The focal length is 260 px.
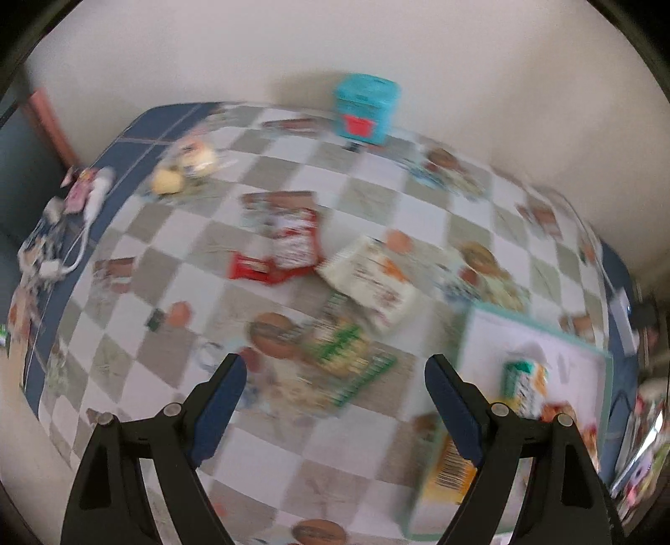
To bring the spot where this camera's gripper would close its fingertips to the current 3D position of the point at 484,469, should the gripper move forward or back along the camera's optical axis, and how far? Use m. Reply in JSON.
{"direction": "back", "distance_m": 0.084}

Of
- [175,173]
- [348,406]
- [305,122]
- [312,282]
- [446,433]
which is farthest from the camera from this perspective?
[305,122]

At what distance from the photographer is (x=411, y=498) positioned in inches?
6.72

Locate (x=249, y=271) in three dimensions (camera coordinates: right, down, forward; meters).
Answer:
(-0.081, -0.016, 0.236)

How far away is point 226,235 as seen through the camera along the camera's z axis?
0.27 meters

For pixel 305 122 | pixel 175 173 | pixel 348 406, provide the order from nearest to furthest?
pixel 348 406 < pixel 175 173 < pixel 305 122

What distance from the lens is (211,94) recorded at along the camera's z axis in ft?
1.25

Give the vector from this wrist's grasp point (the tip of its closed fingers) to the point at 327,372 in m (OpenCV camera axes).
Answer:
(-0.006, 0.038, 0.086)

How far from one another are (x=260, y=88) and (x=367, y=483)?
59.3 centimetres

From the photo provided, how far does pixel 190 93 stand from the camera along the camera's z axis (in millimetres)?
380

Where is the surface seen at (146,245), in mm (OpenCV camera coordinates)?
(-237, -54, 259)

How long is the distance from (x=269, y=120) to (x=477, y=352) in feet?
1.47

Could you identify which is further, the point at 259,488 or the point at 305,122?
the point at 305,122

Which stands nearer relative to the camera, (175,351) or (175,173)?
(175,351)

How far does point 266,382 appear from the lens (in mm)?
211

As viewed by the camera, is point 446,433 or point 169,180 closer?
point 446,433

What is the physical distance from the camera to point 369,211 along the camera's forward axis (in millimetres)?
284

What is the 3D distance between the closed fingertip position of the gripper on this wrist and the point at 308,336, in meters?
0.08

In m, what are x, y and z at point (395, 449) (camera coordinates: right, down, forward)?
(0.054, 0.142, 0.191)

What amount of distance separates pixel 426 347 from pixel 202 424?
8.15 inches

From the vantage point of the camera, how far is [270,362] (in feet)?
0.72

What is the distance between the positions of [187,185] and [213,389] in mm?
325

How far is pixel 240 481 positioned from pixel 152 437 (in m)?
0.18

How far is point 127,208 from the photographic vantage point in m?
0.28

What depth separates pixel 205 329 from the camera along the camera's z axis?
0.23m

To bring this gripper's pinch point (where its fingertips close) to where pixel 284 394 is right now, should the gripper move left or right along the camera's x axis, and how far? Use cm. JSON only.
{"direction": "left", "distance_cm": 4.2}

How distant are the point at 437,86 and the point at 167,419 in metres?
0.44
